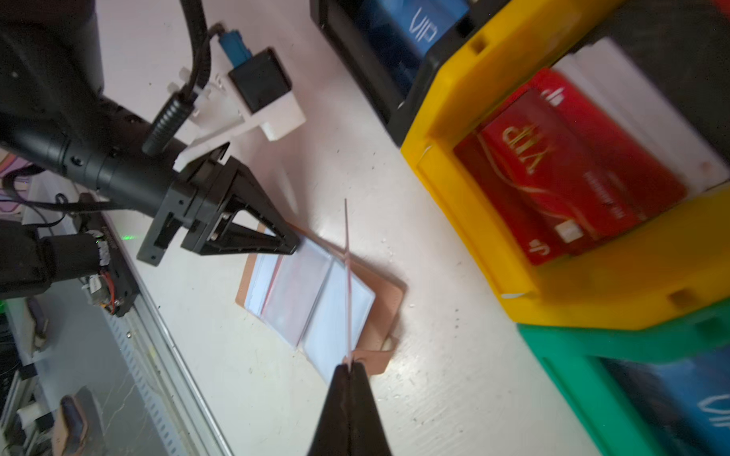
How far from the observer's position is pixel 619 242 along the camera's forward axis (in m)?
0.146

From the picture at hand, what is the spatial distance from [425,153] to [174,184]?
15.4cm

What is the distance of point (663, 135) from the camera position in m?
0.139

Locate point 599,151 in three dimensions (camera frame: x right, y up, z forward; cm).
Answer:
(12.3, 3.8, 14.8)

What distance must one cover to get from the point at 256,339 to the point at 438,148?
0.861 feet

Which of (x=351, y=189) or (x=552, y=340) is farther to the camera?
(x=351, y=189)

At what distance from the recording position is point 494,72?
13.0 centimetres

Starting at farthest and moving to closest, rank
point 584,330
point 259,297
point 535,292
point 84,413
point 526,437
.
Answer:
point 84,413, point 259,297, point 526,437, point 535,292, point 584,330

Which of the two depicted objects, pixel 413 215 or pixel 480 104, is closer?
pixel 480 104

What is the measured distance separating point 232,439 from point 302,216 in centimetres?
27.8

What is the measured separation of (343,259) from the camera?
233 millimetres

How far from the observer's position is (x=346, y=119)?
22.4 centimetres

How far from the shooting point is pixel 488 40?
11.3 cm

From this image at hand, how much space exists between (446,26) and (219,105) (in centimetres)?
15.2

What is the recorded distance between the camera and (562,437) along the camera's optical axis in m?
0.181

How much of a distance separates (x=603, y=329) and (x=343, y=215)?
173 millimetres

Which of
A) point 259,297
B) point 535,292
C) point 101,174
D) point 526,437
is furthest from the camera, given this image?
point 259,297

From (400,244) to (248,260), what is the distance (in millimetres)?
166

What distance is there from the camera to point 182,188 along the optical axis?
160 millimetres

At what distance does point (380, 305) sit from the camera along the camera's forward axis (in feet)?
0.722

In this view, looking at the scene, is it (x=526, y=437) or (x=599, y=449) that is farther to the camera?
(x=526, y=437)

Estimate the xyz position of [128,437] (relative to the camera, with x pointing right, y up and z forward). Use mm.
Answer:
(-389, -322, 419)

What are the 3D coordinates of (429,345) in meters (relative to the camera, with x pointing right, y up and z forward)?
(0.049, -0.086, 0.211)
